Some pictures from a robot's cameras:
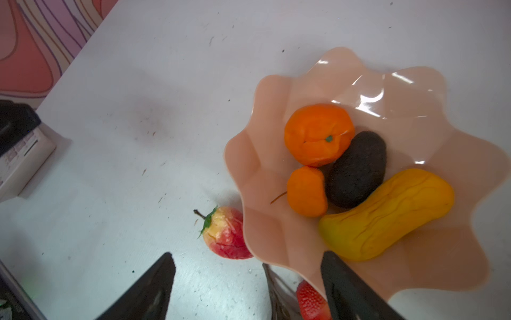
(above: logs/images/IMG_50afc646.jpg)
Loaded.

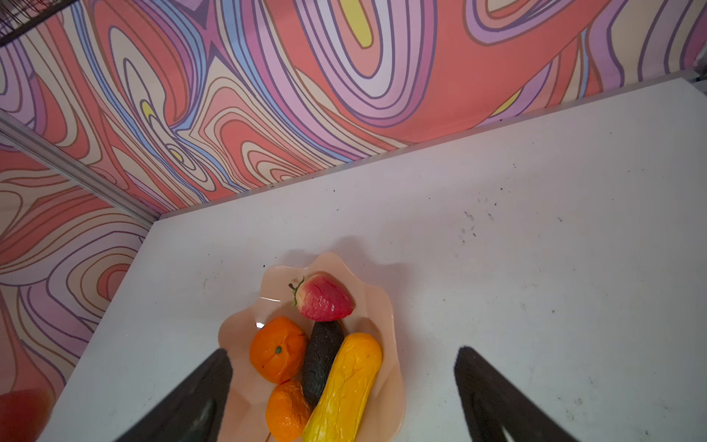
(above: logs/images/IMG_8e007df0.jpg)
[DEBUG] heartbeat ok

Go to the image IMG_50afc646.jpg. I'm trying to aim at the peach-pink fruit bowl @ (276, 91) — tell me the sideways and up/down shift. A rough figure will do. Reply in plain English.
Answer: Shift 2 inches to the right and 2 inches up.
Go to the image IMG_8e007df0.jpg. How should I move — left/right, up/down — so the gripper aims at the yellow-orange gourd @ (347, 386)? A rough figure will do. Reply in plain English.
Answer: About 0 inches to the right and 6 inches down.
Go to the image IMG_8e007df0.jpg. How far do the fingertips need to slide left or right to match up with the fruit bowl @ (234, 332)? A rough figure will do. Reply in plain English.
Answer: Roughly 6 inches to the left.
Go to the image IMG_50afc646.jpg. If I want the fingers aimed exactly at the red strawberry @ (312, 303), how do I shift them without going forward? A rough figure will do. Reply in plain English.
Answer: 3 inches to the right and 4 inches down should do it.
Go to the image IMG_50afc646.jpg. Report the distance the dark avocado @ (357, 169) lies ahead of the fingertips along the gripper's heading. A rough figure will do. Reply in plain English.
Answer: 4 inches along the approach axis.
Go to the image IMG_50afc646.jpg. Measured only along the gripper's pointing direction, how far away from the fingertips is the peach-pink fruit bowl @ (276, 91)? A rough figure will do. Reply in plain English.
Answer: 7 inches ahead.
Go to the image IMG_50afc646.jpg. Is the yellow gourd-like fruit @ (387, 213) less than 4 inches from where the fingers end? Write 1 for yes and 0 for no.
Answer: 0
